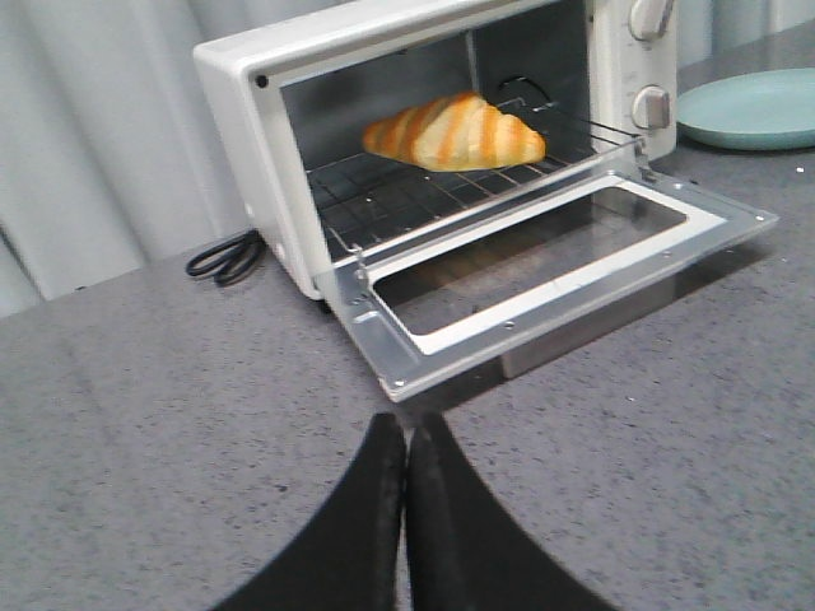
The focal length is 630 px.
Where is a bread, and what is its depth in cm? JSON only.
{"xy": [456, 133], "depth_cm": 47.9}
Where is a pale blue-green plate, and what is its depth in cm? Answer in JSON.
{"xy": [762, 111], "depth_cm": 67.1}
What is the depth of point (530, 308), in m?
0.390
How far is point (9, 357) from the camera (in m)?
0.565
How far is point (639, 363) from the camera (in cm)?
37.7
